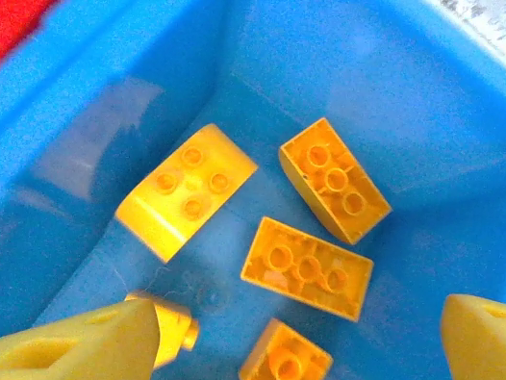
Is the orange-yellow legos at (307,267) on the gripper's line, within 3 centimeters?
no
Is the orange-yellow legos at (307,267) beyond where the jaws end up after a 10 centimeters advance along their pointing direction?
no
